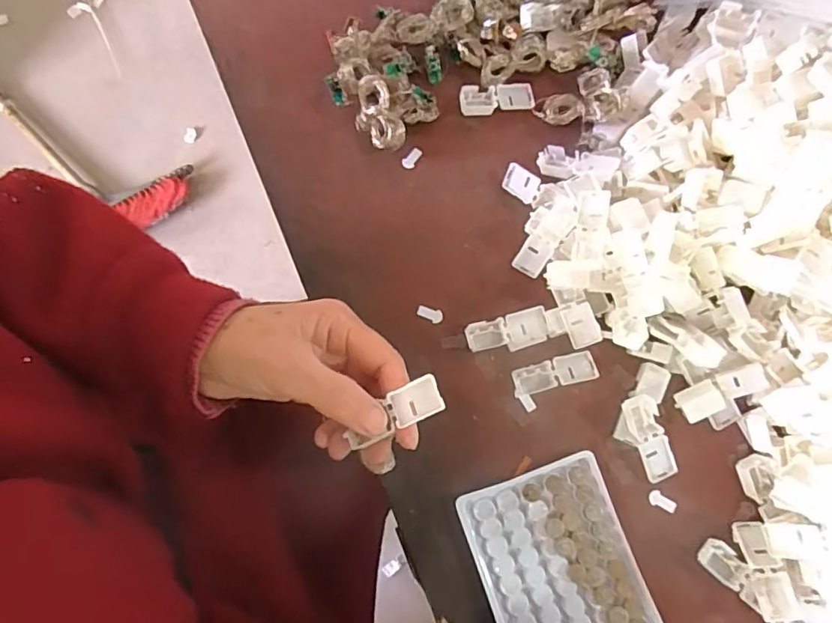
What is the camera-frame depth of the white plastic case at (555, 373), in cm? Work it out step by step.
Edges: (513, 384), (595, 363)
Physical size across the line of sight ≈ 5.7 cm
Size in pixels = √((595 − 513)² + (384 − 363)²) = 85 px
Focal length ≈ 550 px
Depth = focal length × physical size ÷ size in pixels = 550 × 5.7 ÷ 85 = 36.9 cm
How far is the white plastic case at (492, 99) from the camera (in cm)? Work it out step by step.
Edges: (459, 101), (534, 98)
Physical size across the line of sight ≈ 5.7 cm
Size in pixels = √((534 − 459)² + (101 − 98)²) = 75 px
Depth = focal length × physical size ÷ size in pixels = 550 × 5.7 ÷ 75 = 41.8 cm
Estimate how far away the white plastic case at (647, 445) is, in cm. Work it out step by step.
Edges: (634, 396), (663, 480)
Physical size across the line of sight ≈ 5.8 cm
Size in pixels = √((663 − 634)² + (480 − 396)²) = 89 px
Depth = focal length × physical size ÷ size in pixels = 550 × 5.8 ÷ 89 = 35.8 cm
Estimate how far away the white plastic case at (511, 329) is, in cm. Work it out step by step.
Edges: (467, 344), (546, 322)
Physical size across the line of sight ≈ 5.6 cm
Size in pixels = √((546 − 467)² + (344 − 322)²) = 82 px
Depth = focal length × physical size ÷ size in pixels = 550 × 5.6 ÷ 82 = 37.6 cm
